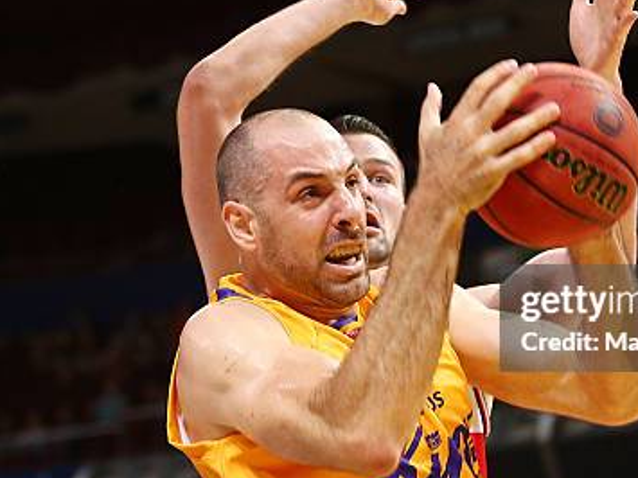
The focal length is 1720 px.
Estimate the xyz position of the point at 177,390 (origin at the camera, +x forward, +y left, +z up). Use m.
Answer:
(3.98, 0.33, -0.35)

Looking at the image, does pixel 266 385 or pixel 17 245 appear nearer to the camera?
pixel 266 385

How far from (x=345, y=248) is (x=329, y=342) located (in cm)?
25

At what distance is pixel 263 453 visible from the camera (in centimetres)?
376

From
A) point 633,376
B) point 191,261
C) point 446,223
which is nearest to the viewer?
point 446,223

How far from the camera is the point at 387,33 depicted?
71.4 ft

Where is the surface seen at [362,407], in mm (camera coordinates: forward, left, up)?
(3394, -85, -331)

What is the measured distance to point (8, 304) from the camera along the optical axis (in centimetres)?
2381

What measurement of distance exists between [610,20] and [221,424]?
156 cm

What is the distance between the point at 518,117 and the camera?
347 centimetres

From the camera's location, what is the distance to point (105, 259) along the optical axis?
23774 mm

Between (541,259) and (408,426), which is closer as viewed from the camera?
(408,426)

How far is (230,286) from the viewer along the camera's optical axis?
4.18 metres

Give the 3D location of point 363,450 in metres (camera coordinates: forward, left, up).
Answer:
(3.40, -0.09, -0.42)

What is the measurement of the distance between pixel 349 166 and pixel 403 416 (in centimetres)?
73

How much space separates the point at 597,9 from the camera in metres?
4.53

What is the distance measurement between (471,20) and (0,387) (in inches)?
292

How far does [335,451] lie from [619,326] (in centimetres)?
90

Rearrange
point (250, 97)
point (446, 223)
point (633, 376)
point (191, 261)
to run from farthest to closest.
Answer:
point (191, 261) > point (250, 97) > point (633, 376) > point (446, 223)

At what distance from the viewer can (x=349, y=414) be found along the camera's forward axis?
134 inches

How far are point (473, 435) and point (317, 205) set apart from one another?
73 centimetres

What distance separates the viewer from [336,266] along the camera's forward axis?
3.92 m

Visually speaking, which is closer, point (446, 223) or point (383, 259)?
point (446, 223)
